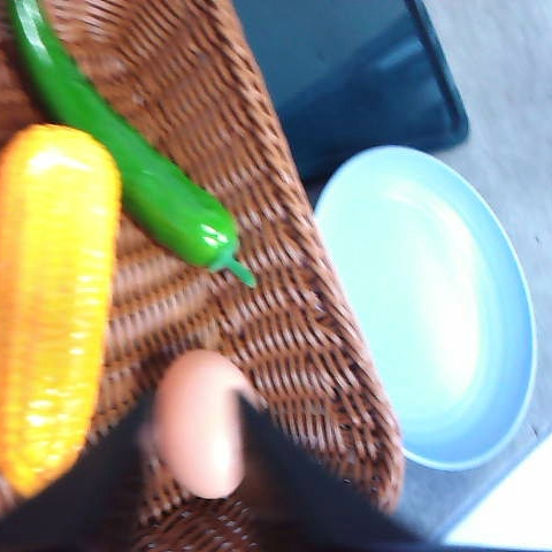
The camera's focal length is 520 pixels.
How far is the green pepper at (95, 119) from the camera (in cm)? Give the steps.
True size ≈ 14.5 cm
Opposite edges: (12, 26), (237, 278)
Apparent size = √((237 − 12)² + (278 − 26)²) = 338 px
Depth = focal length × true size / apparent size = 520 × 14.5 / 338 = 22.3 cm
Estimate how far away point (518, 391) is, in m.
0.38
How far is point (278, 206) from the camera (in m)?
0.24
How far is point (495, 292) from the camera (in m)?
0.40
